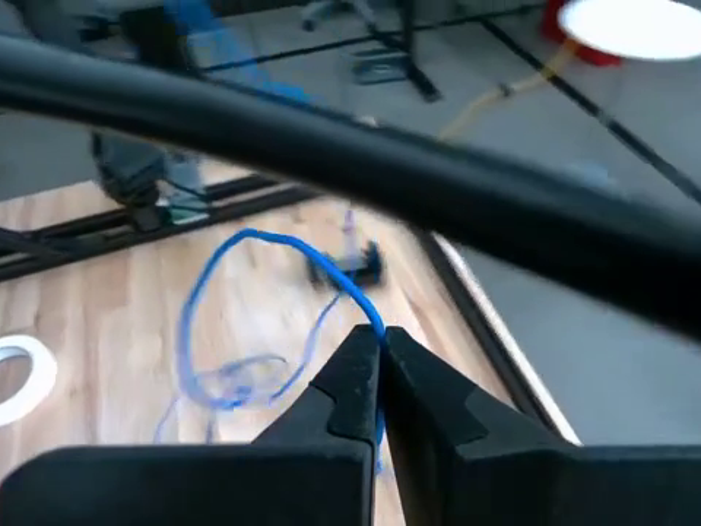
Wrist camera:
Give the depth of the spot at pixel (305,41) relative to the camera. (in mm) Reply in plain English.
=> In camera coordinates, the spot at pixel (305,41) has a depth of 2753 mm.
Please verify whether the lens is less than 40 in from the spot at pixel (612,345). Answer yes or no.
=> No.
